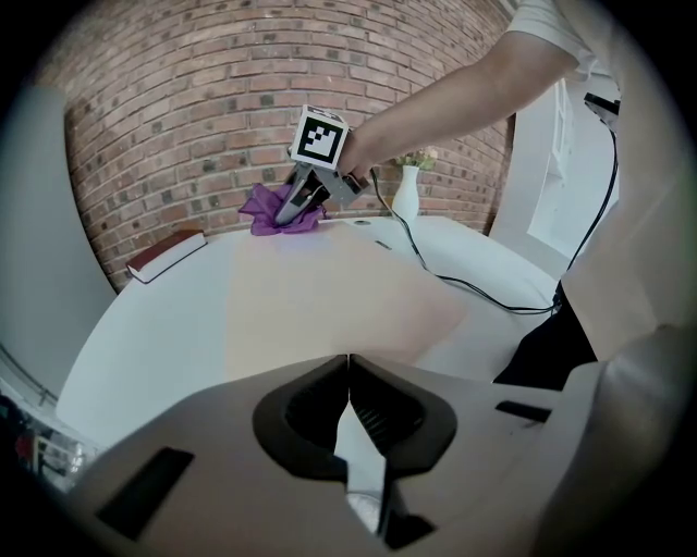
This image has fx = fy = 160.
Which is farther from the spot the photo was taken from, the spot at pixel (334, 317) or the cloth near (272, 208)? the cloth near (272, 208)
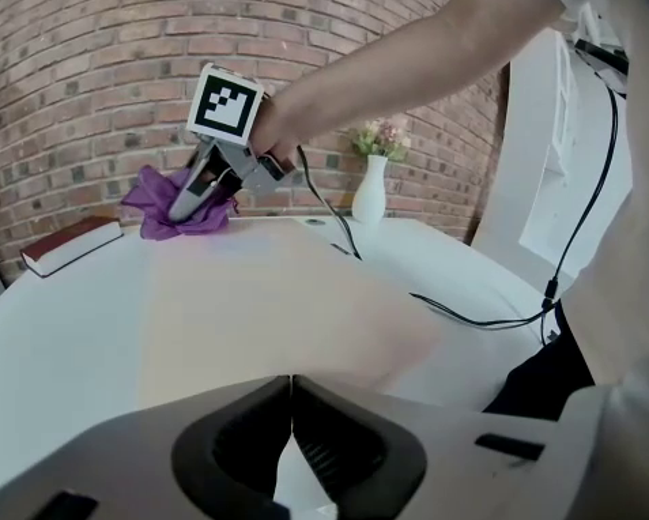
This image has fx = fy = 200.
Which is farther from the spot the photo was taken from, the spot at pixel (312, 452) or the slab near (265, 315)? the slab near (265, 315)
